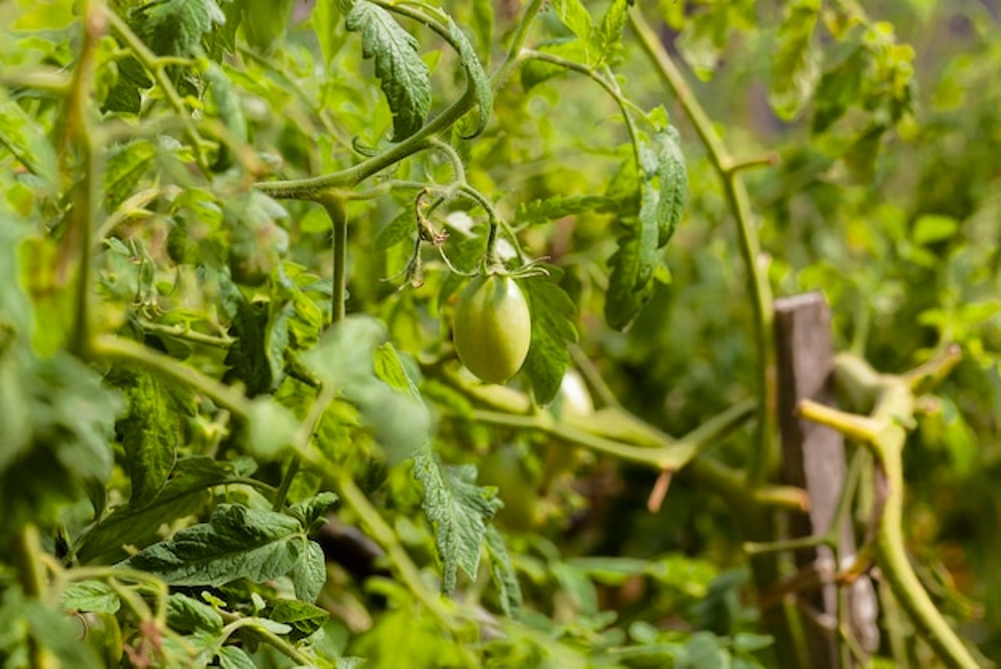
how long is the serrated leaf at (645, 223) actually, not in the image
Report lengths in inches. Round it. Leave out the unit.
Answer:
4
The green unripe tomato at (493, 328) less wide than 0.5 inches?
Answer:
No
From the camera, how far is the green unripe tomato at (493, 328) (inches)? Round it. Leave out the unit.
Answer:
28
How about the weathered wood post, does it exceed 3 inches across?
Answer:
No
